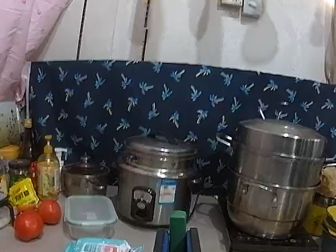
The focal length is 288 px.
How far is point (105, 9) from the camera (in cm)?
108.2
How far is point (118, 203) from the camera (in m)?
0.890
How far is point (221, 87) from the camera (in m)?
1.038
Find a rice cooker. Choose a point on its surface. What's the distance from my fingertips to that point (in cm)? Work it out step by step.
Where the fingertips would meet: pixel (176, 235), depth ≈ 13.1 cm
Rice cooker: pixel (156, 187), depth ≈ 82.7 cm
Ahead = object depth − fingertip depth = 82.7 − 13.1 = 69.6 cm
Right of the fingertips ≈ -6.0 cm
Down from the fingertips ≈ 4.3 cm
Straight-line distance = √(ahead² + right² + down²) = √(69.6² + (-6.0)² + 4.3²) = 70.0 cm
